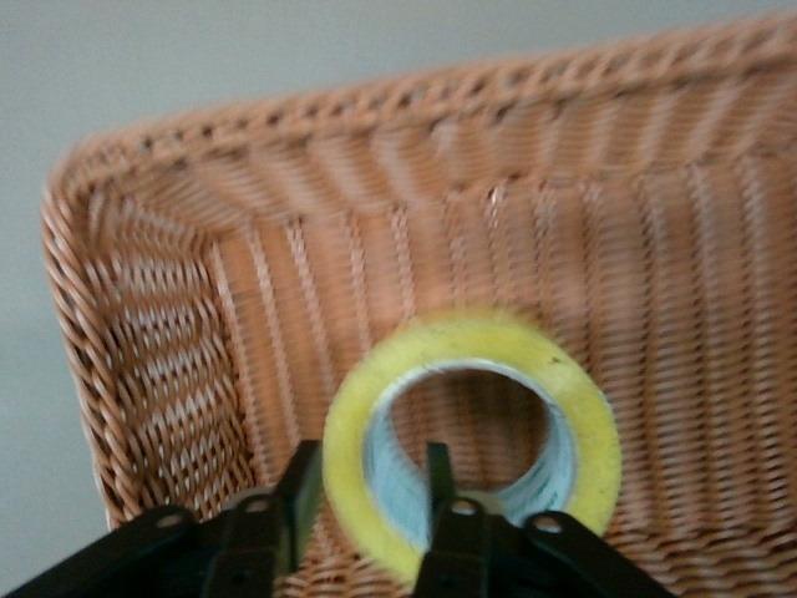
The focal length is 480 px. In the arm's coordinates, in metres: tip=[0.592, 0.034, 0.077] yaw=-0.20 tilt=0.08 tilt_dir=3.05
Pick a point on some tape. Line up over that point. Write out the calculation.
Tape: at (377, 492)
Spot straight below the gripper: (385, 442)
Error right in the picture ~ -0.002 m
Error up in the picture ~ -0.015 m
Picture right, in the arm's axes = (cos(yaw), sin(yaw)) = (cos(-0.20), sin(-0.20)) = (0.980, -0.199)
Picture up, in the arm's axes = (-sin(yaw), cos(yaw)) = (0.199, 0.980)
Move = error right * picture right + error up * picture up = -0.002 * (0.980, -0.199) + (-0.015) * (0.199, 0.980) = (-0.005, -0.014) m
New position = tip + move = (0.592, 0.034) + (-0.005, -0.014) = (0.587, 0.020) m
Length of the move = sqrt((-0.005)**2 + (-0.014)**2) = 0.015 m
Lined up to begin with (within 0.02 m)? 0.015 < 0.02, so yes
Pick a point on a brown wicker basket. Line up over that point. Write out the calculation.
Brown wicker basket: at (602, 193)
Spot straight below the gripper: (385, 442)
Error right in the picture ~ 0.097 m
Error up in the picture ~ 0.104 m
Picture right, in the arm's axes = (cos(yaw), sin(yaw)) = (cos(-0.20), sin(-0.20)) = (0.980, -0.199)
Picture up, in the arm's axes = (-sin(yaw), cos(yaw)) = (0.199, 0.980)
Move = error right * picture right + error up * picture up = 0.097 * (0.980, -0.199) + 0.104 * (0.199, 0.980) = (0.116, 0.083) m
New position = tip + move = (0.592, 0.034) + (0.116, 0.083) = (0.708, 0.117) m
Length of the move = sqrt(0.116**2 + 0.083**2) = 0.143 m
Lined up to begin with (within 0.02 m)? 0.143 >= 0.02, so no
